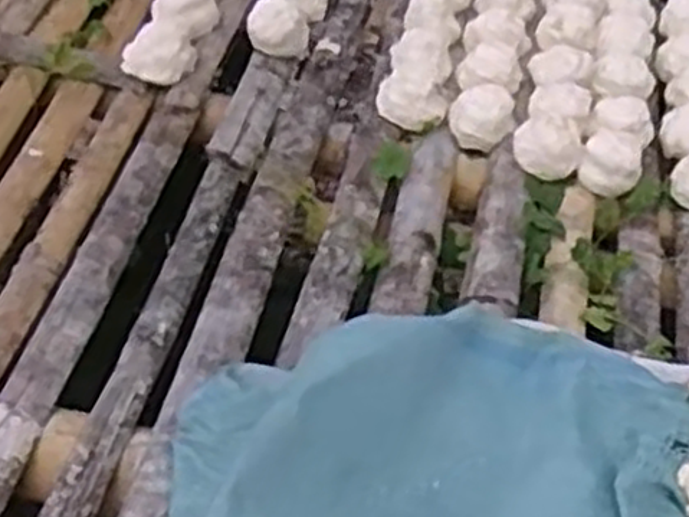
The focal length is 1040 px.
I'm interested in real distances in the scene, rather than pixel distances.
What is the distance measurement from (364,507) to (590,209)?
0.461 meters

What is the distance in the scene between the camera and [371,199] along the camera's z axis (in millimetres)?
1048

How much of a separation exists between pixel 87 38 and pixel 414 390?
2.051 feet

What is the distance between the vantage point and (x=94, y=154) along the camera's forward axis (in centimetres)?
107.4

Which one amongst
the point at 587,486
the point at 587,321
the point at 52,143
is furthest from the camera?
the point at 52,143

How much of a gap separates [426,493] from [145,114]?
1.777 feet

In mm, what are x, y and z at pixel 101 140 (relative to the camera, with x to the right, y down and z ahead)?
(-256, -124, 1092)

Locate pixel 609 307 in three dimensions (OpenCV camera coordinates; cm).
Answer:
(25.0, 4.6, 98.2)

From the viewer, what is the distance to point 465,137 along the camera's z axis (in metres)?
1.127

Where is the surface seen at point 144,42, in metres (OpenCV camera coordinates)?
(-0.220, -0.238, 1.137)

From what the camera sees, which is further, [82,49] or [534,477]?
[82,49]

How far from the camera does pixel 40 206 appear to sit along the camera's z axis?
1.023 metres

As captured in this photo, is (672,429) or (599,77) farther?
(599,77)

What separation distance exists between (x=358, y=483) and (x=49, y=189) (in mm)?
476

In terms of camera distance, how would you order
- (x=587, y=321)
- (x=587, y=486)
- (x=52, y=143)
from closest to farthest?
1. (x=587, y=486)
2. (x=587, y=321)
3. (x=52, y=143)

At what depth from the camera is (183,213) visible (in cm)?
103.4

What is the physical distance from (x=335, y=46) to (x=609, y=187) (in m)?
0.361

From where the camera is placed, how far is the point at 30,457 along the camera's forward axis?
0.835 m

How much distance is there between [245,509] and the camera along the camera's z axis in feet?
2.277

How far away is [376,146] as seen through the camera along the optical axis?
111.5 cm

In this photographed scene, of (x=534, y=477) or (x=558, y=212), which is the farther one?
(x=558, y=212)

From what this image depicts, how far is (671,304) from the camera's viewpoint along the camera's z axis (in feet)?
3.362

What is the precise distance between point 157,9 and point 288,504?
27.17 inches
